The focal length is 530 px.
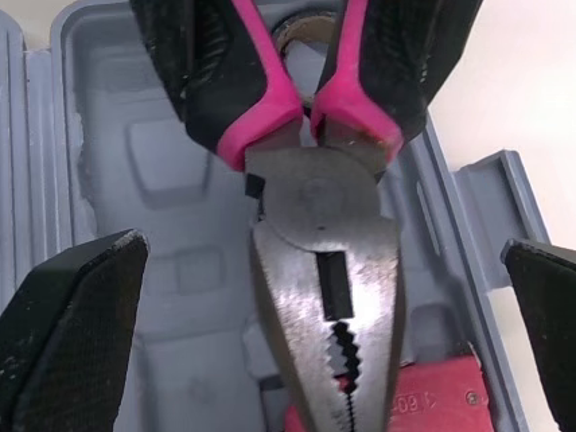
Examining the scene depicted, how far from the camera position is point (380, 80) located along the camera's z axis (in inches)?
3.72

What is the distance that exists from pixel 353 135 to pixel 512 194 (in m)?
0.086

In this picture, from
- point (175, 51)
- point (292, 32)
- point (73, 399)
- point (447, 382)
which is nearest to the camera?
point (73, 399)

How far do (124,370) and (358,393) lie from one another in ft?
0.129

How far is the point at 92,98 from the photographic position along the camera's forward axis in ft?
0.582

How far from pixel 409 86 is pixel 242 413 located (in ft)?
0.336

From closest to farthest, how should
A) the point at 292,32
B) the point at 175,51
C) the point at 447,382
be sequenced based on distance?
the point at 175,51 < the point at 447,382 < the point at 292,32

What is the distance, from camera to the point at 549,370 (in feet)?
0.283

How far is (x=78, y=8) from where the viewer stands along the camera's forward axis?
6.80 inches

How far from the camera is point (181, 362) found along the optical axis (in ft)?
0.498

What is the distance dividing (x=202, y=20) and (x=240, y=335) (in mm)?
93

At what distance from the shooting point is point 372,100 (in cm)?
9.3

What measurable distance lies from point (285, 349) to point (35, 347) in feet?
0.113

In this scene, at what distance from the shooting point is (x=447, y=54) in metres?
0.097

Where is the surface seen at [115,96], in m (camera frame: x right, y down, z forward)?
(-0.059, -0.041, 0.179)

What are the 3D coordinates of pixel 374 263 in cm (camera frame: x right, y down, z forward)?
(1.3, 0.7, 8.2)

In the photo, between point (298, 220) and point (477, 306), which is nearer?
point (298, 220)

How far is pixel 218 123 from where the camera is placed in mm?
93

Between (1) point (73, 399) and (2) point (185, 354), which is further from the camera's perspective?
(2) point (185, 354)

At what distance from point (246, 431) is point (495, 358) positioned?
76mm

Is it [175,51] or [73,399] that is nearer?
[73,399]

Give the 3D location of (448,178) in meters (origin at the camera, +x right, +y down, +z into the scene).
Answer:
(0.052, -0.012, 0.171)

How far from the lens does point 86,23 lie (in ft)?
0.579
